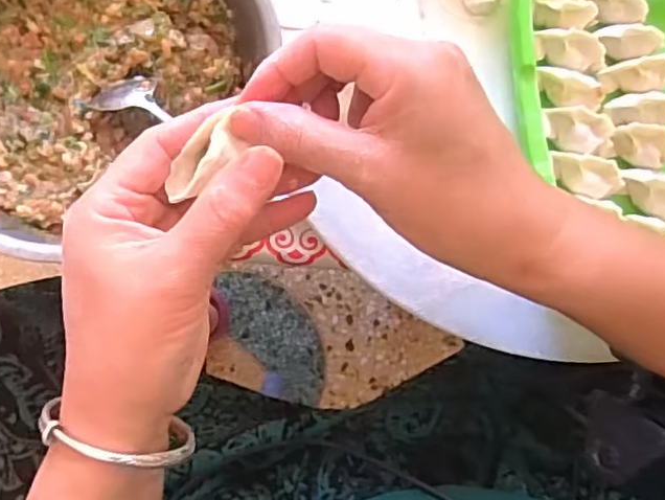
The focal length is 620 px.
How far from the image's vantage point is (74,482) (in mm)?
238

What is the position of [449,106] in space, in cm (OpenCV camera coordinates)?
(4.1, -5.3, 22.1)

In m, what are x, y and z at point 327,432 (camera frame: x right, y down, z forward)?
(-0.007, 0.139, 0.527)

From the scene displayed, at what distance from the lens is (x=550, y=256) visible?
0.792 ft

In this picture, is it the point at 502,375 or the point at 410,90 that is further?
the point at 502,375

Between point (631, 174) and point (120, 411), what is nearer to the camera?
point (120, 411)

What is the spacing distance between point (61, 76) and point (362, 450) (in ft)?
1.202

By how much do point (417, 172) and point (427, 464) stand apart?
35.0 centimetres

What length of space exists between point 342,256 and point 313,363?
63.2 cm

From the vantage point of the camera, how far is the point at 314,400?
1030 millimetres

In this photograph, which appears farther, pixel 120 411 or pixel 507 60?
pixel 507 60

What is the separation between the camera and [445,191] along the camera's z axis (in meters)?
0.228

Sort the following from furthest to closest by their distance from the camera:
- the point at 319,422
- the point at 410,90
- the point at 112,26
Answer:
the point at 319,422 > the point at 112,26 > the point at 410,90

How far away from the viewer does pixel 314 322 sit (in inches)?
41.11

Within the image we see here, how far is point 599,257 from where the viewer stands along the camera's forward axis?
0.795 ft

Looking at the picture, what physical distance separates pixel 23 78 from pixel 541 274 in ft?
1.210

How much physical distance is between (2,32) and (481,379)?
467 millimetres

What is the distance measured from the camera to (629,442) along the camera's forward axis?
0.261 meters

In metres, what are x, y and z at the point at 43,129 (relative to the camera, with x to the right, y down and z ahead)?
(-0.202, -0.085, 0.408)

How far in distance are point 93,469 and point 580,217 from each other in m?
0.207

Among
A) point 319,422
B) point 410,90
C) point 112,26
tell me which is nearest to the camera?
point 410,90

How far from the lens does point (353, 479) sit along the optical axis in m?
0.518

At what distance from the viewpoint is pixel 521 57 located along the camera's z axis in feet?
1.365
